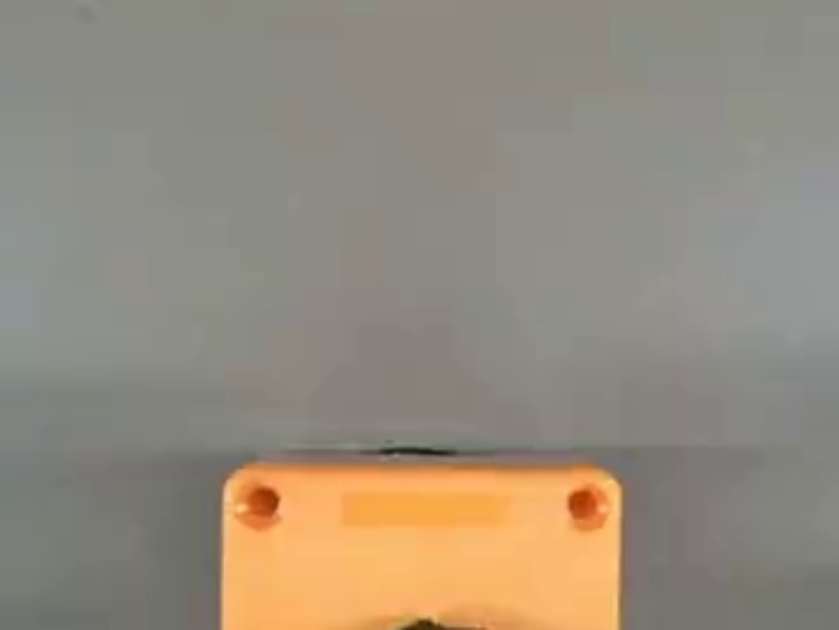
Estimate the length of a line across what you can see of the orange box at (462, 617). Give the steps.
Actual size ≈ 7.4 cm
Endpoints: (222, 617), (621, 617)
Size in pixels = 621 - 222 = 399 px
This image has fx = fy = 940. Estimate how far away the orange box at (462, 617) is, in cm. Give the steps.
Depth = focal length × actual size / size in pixels = 940 × 7.4 / 399 = 17.4 cm
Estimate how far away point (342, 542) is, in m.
0.17
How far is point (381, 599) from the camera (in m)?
0.17
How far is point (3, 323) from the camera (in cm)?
22.9
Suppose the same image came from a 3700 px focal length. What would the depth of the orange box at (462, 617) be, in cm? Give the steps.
Depth = focal length × actual size / size in pixels = 3700 × 7.4 / 399 = 68.6 cm
